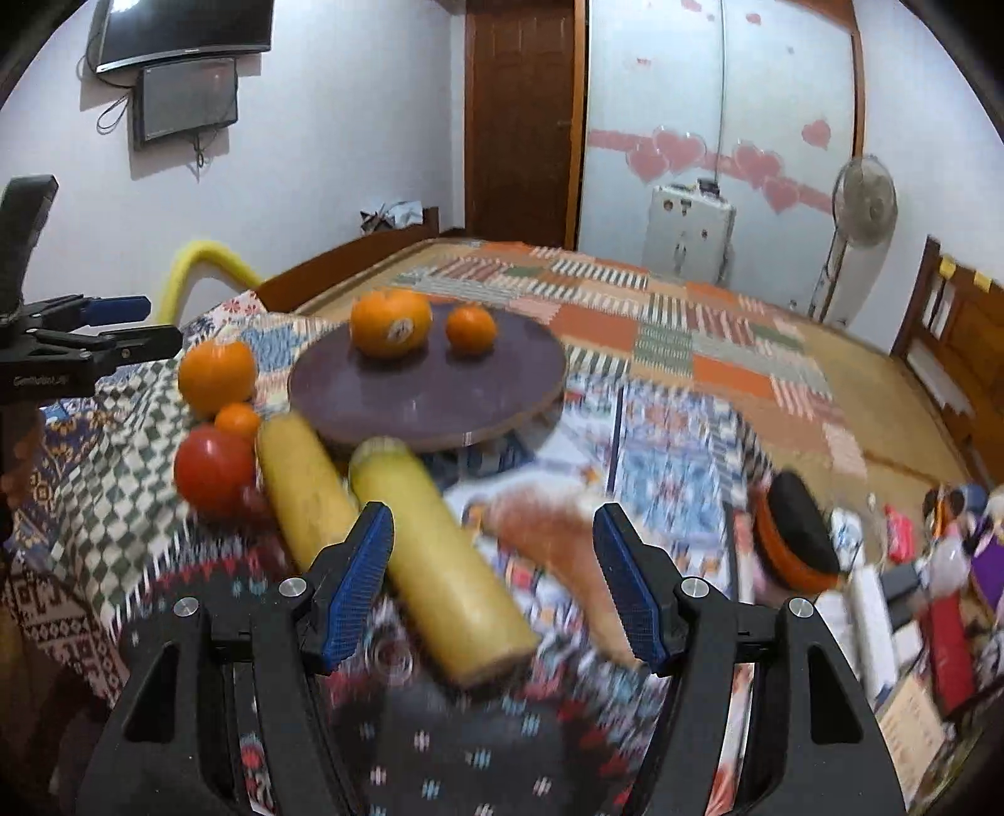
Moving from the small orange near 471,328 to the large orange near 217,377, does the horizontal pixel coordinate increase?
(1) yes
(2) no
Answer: 2
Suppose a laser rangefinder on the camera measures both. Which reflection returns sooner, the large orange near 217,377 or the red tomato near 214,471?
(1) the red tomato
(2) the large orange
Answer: 1
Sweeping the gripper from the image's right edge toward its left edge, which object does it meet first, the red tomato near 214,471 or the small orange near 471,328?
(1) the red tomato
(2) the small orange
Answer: 2
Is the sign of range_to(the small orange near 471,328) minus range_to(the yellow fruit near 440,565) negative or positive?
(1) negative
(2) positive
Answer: 2
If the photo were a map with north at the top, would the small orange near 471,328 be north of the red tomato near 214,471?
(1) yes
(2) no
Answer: 1
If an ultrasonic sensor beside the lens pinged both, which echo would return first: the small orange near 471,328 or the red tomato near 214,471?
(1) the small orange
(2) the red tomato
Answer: 2
